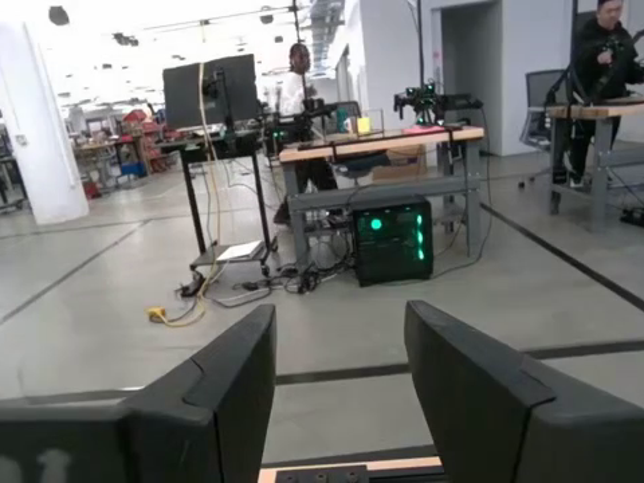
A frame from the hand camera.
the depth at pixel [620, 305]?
2.14 m.
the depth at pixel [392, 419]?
1.58 m.
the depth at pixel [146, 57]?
4.96 m.
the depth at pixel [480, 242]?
3.06 m.
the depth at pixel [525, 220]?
3.47 m.
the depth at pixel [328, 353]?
2.02 m.
